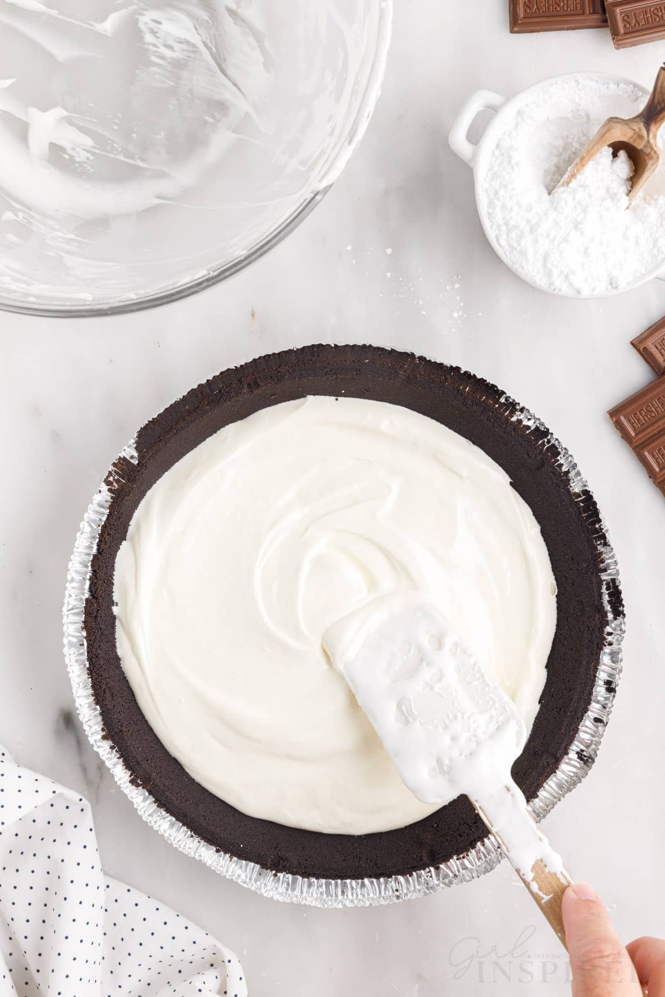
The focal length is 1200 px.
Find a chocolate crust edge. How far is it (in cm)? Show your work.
Pixel: (531, 484)
Edge pixels: (255, 863), (443, 364)
Size in the image = √((443 − 255)² + (863 − 364)²) = 533 px
Physical size ≈ 22.9 cm
Depth = focal length × physical size ÷ size in the image = 1200 × 22.9 ÷ 533 = 51.6 cm
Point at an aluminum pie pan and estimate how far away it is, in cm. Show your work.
Pixel: (374, 884)
Edge pixels: (91, 741), (613, 689)
Size in the image = √((613 − 91)² + (741 − 689)²) = 525 px
Physical size ≈ 22.3 cm
Depth = focal length × physical size ÷ size in the image = 1200 × 22.3 ÷ 525 = 51.0 cm
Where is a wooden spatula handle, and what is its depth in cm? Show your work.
Pixel: (551, 893)
Edge pixels: (540, 859), (566, 950)
Size in the image = √((566 − 540)² + (950 − 859)²) = 95 px
Physical size ≈ 3.6 cm
Depth = focal length × physical size ÷ size in the image = 1200 × 3.6 ÷ 95 = 45.5 cm
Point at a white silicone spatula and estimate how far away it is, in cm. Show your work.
Pixel: (446, 725)
Edge pixels: (365, 605), (562, 940)
Size in the image = √((562 − 365)² + (940 − 605)²) = 389 px
Physical size ≈ 15.5 cm
Depth = focal length × physical size ÷ size in the image = 1200 × 15.5 ÷ 389 = 47.8 cm
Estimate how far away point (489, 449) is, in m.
0.520
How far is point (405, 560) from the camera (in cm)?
50.1
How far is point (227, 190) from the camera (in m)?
0.366
